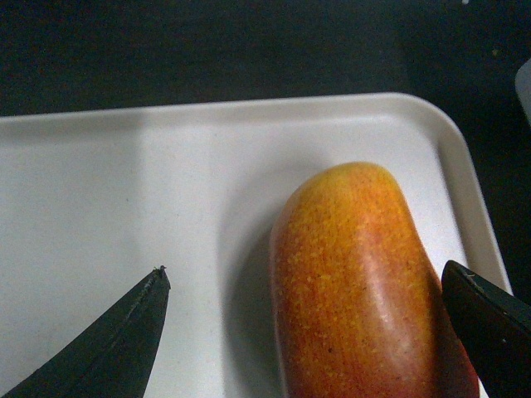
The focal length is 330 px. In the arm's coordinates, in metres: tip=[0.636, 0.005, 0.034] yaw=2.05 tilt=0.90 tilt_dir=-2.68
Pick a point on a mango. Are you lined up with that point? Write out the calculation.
Mango: at (356, 282)
Going straight down, the gripper lands at: (304, 280)
Offset right in the picture ≈ 0.014 m
Offset up in the picture ≈ -0.002 m
Picture right, in the arm's axes = (cos(yaw), sin(yaw)) = (cos(2.05), sin(2.05)) = (-0.461, 0.887)
Picture up, in the arm's axes = (-sin(yaw), cos(yaw)) = (-0.887, -0.461)
Move = offset right · picture right + offset up · picture up = 0.014 · (-0.461, 0.887) + (-0.002) · (-0.887, -0.461) = (-0.005, 0.013) m
New position = tip + move = (0.636, 0.005) + (-0.005, 0.013) = (0.631, 0.018) m
Length of the move = √((-0.005)² + 0.013²) = 0.014 m
Lined up (within 0.02 m)? 0.014 < 0.02, so yes
